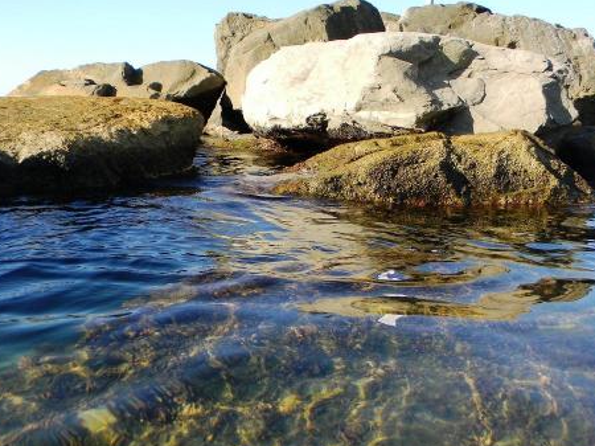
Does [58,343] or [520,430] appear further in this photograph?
[58,343]

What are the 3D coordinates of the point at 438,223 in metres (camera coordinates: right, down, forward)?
(1.58, 0.00, 6.60)

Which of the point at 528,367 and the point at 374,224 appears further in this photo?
the point at 374,224

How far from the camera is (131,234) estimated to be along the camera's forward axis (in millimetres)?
5611

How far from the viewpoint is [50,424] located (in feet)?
8.29

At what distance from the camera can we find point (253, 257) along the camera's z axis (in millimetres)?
4985

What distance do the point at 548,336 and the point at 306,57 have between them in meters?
8.55

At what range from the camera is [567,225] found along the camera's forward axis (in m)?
6.71

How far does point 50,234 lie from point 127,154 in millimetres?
2958

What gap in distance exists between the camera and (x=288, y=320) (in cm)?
356

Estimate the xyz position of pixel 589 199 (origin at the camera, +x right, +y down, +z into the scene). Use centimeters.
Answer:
(409, -33, 818)

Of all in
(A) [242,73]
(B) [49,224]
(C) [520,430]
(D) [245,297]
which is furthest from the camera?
(A) [242,73]

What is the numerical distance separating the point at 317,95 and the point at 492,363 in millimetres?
7841

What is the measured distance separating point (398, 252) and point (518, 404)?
262 cm

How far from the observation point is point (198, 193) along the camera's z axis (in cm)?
783

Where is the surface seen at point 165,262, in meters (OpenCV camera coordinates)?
(-1.05, 0.32, 4.77)

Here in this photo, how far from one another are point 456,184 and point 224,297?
178 inches

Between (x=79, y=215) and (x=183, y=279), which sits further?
(x=79, y=215)

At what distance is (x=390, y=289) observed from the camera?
4230mm

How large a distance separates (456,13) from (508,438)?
14.4 metres

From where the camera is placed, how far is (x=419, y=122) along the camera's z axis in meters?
9.52

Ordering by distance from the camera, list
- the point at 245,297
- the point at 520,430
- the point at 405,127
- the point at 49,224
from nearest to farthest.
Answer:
the point at 520,430
the point at 245,297
the point at 49,224
the point at 405,127

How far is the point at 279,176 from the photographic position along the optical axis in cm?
854
